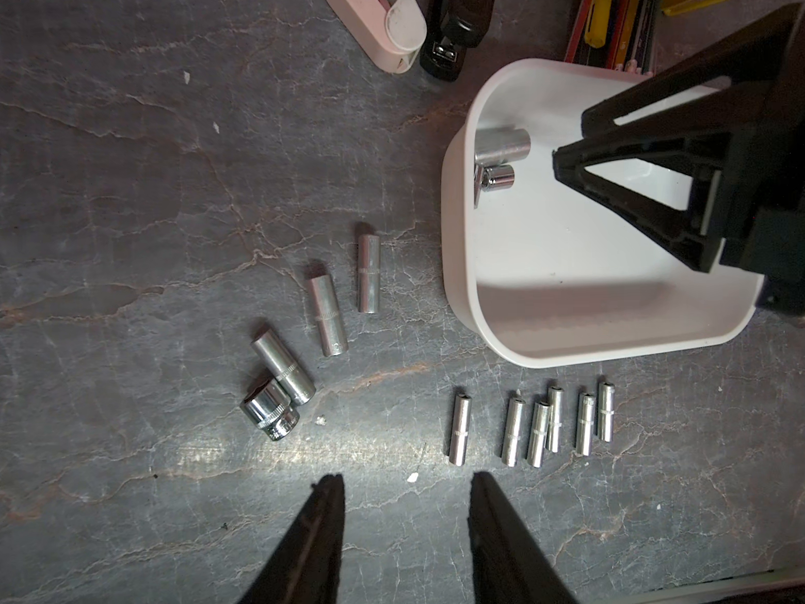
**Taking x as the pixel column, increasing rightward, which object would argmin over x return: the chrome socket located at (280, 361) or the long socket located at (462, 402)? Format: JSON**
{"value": "the chrome socket"}

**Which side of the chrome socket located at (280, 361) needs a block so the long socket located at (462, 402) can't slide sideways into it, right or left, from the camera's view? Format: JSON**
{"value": "right"}

